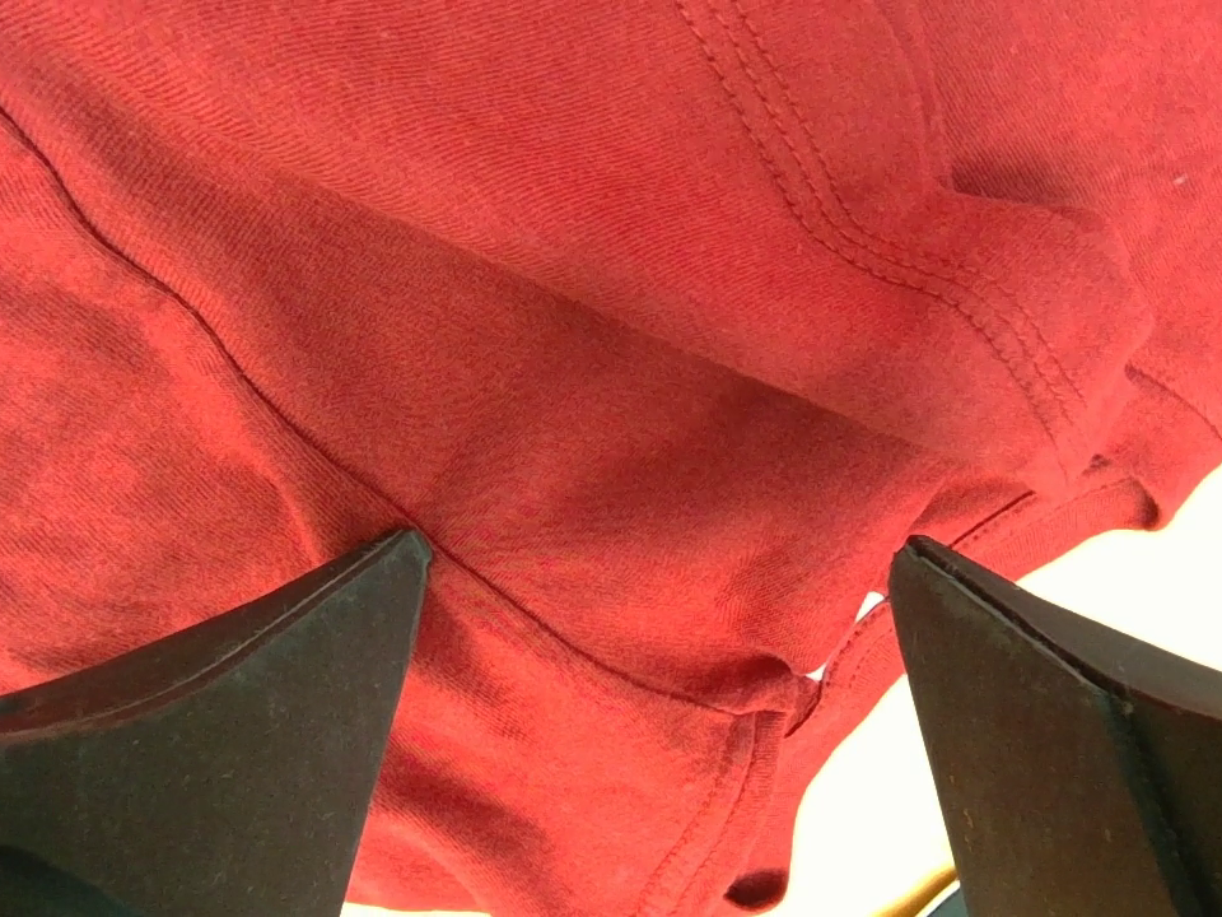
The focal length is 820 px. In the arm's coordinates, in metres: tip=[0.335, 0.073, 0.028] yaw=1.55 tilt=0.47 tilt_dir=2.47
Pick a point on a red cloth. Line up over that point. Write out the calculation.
Red cloth: pixel (680, 294)
Spot straight below the gripper: (651, 550)
Error right in the picture ≈ 0.006 m
Error up in the picture ≈ 0.047 m
Picture right, in the arm's axes = (cos(yaw), sin(yaw)) = (cos(1.55), sin(1.55)) = (0.021, 1.000)
Picture up, in the arm's axes = (-sin(yaw), cos(yaw)) = (-1.000, 0.021)
Move = error right × picture right + error up × picture up = 0.006 × (0.021, 1.000) + 0.047 × (-1.000, 0.021) = (-0.047, 0.007) m
New position = tip + move = (0.335, 0.073) + (-0.047, 0.007) = (0.288, 0.080) m
Length of the move = √((-0.047)² + 0.007²) = 0.048 m
Lined up before the move (within 0.02 m)? 0.048 ≥ 0.02, so no
